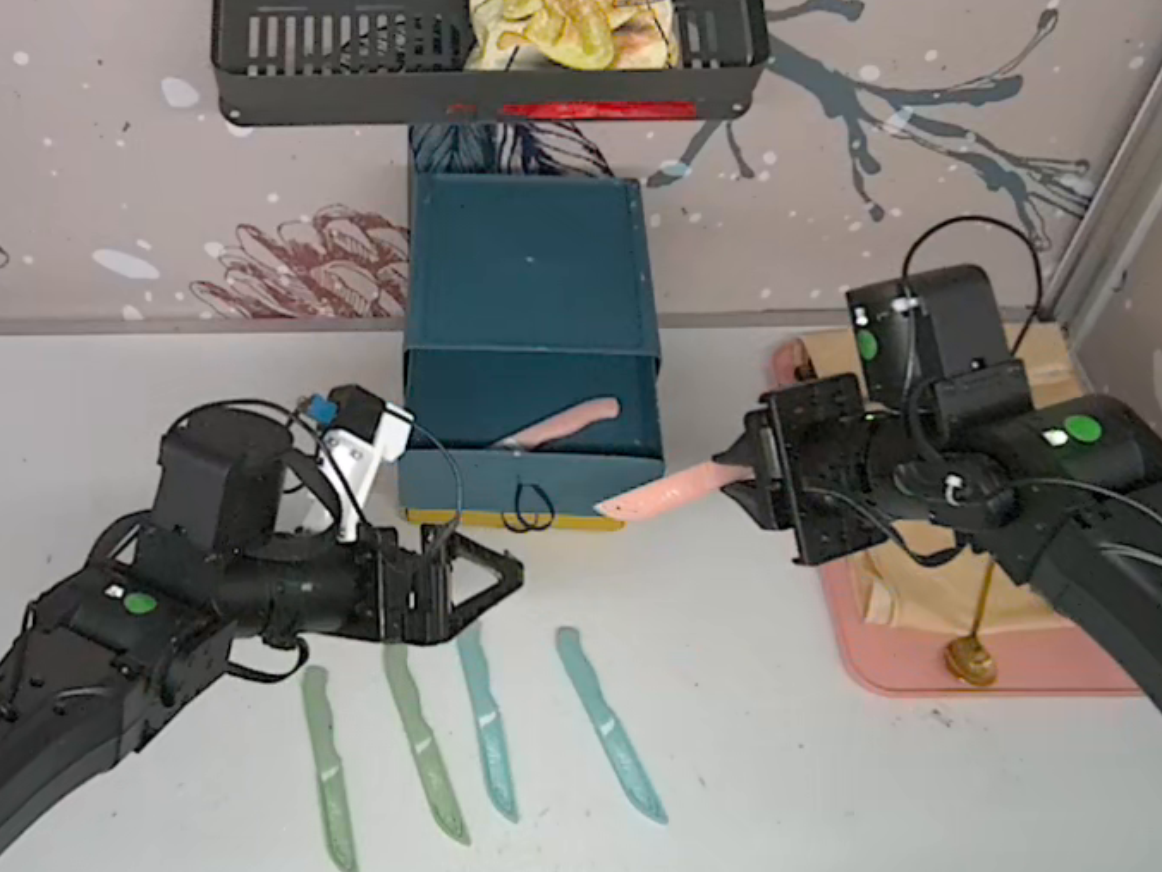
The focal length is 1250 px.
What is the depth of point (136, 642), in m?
0.590
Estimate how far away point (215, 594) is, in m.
0.637
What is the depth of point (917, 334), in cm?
60.7
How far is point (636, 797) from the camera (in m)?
0.917
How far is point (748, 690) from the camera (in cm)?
97.7
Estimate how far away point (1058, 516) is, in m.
0.526
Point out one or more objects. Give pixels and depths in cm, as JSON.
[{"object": "turquoise knife", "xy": [578, 661], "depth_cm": 99.1}, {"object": "black wire basket", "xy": [317, 28], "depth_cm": 95.8}]
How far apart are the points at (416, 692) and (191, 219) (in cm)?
51.3
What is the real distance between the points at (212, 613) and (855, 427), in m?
0.356
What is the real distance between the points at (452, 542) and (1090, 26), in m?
0.778
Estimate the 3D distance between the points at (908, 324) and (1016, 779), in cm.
49.0
